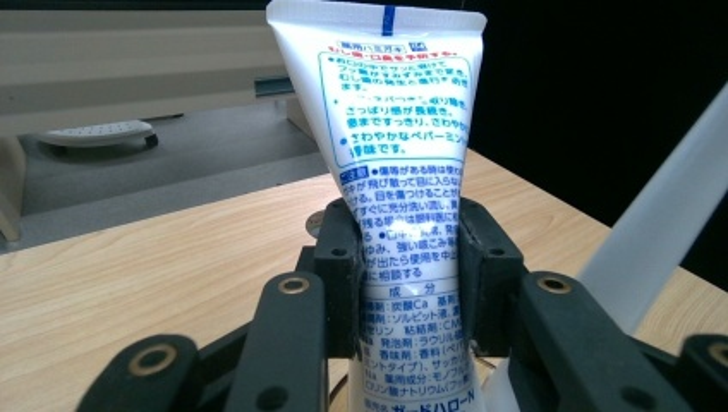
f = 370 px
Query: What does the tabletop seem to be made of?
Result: It seems to be made of light-coloured wood or a wood-look laminate.
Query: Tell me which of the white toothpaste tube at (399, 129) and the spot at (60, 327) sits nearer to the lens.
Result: white toothpaste tube at (399, 129)
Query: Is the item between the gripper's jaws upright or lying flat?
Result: Upright, held in the jaws
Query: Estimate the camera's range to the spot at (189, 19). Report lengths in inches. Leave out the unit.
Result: 41.0
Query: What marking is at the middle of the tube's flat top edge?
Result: A dark blue vertical bar
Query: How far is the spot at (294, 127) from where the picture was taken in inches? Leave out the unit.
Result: 71.7
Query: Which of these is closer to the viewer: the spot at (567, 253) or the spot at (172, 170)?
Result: spot at (567, 253)
